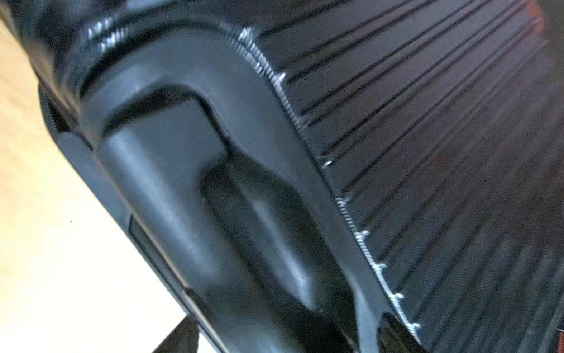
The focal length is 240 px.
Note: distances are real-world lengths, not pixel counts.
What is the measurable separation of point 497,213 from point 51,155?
0.37 m

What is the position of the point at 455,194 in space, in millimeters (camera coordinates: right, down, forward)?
(104, 11, 146)

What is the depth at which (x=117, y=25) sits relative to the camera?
0.236 feet

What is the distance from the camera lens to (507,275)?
0.17 meters

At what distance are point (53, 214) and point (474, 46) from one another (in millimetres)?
371

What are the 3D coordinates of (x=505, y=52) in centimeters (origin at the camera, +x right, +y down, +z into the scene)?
(17.5, -9.1, 19.6)

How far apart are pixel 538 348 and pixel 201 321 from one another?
9.58 inches

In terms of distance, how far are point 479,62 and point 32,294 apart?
40.1 centimetres

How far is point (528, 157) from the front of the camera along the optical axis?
190 mm

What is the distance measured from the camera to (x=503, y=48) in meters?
0.20

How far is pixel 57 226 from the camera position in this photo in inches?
8.59

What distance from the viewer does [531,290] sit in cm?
17.5

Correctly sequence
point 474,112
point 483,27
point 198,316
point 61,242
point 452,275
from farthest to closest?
point 61,242 > point 483,27 > point 474,112 > point 452,275 > point 198,316

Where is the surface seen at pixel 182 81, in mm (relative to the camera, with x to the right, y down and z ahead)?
(-33, -29, 79)

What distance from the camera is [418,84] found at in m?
0.14

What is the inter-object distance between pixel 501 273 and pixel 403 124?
0.408 ft

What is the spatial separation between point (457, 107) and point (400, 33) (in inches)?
2.37

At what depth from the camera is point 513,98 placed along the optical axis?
19.2 cm

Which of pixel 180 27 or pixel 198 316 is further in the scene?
pixel 198 316

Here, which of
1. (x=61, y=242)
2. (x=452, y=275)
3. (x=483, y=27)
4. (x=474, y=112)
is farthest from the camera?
(x=61, y=242)

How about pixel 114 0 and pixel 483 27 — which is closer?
pixel 114 0

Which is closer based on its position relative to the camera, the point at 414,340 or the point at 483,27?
the point at 414,340

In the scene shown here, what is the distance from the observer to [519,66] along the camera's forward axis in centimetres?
20.4
